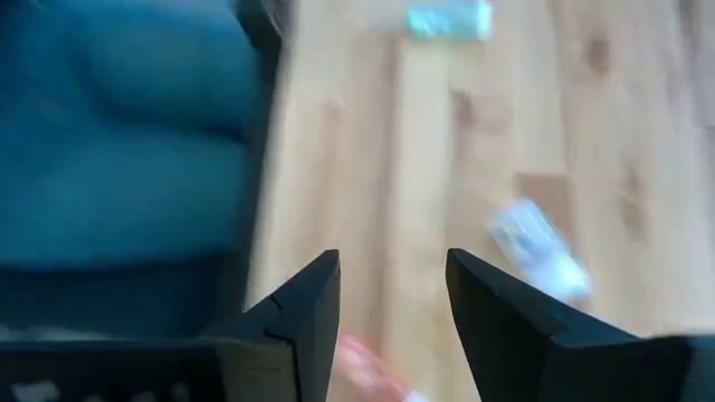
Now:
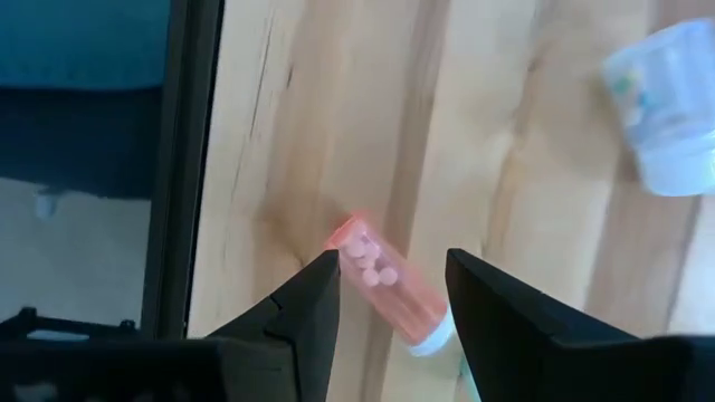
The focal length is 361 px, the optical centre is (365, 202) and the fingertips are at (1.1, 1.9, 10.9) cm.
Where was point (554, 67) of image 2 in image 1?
[460, 226]
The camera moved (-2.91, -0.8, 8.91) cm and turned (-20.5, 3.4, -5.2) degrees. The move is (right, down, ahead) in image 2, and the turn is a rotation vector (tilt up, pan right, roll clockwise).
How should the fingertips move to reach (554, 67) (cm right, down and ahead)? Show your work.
In image 1: (460, 226)
Lens distortion: small
Corrected for the turn = (460, 226) rotated by (20.5, -3.4, 5.2) degrees = (444, 102)
Shift in x = 444 - 554 = -110 px
Pixels from centre = 444 - 365 = 79 px
Depth = (focal length × move right - pixels from centre × move ahead) / shift = (361 × (-2.91) - 79 × 8.91) / (-110) = (-1050.51 - 703.89) / (-110) = -1754.4 / (-110) = 15.9 cm
Right of the camera = (x - centre x) × depth / focal length = (554 - 365) × 15.9 / 361 = 8.3 cm
Down from the camera = (y - centre y) × depth / focal length = (67 - 202) × 15.9 / 361 = -5.9 cm
From the fingertips = (right, down, depth) - fingertips = (8.3, -5.9, 15.9) - (1.1, 1.9, 10.9) = (7.2, -7.8, 5.0) cm
Between the fingers? no
